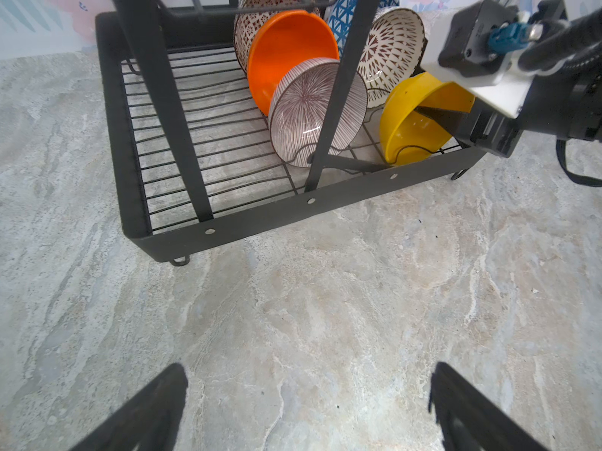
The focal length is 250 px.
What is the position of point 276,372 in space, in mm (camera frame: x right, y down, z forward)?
(-22, 127, 232)

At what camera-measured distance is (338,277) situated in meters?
0.276

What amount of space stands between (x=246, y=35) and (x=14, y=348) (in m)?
0.355

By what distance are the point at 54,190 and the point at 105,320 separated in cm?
15.0

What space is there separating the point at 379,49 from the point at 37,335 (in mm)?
491

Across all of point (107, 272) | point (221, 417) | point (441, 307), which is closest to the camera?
point (221, 417)

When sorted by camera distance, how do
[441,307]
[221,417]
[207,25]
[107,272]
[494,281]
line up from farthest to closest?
[207,25]
[494,281]
[441,307]
[107,272]
[221,417]

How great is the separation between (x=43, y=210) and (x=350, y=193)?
32.0 cm

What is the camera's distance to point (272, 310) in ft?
0.833

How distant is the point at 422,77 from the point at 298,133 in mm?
149

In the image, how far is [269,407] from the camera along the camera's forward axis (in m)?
0.220

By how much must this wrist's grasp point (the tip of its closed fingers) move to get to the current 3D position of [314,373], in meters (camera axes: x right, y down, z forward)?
(0.011, 0.077, 0.142)

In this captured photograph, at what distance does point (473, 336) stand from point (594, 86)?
0.738ft

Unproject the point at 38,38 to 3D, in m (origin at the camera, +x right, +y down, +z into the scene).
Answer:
(-0.341, -0.228, 0.348)

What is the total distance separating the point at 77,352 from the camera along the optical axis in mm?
222

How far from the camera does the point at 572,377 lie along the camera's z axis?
0.852 ft

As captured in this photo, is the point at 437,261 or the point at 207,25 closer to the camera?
the point at 437,261

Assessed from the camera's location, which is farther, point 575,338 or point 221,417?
point 575,338

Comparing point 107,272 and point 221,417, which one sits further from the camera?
point 107,272

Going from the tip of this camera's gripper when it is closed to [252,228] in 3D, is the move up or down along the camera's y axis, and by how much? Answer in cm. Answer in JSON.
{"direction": "up", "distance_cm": 4.9}

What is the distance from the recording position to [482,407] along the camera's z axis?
0.067 m

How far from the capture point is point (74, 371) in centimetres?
21.6

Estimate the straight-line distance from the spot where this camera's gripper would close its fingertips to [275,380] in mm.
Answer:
160

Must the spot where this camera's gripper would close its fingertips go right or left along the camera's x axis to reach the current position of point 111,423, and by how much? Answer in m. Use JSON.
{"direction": "left", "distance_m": 0.052}

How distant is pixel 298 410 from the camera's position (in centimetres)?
22.1

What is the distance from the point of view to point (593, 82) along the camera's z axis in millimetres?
166

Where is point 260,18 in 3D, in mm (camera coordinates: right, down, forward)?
(-44, -215, 288)
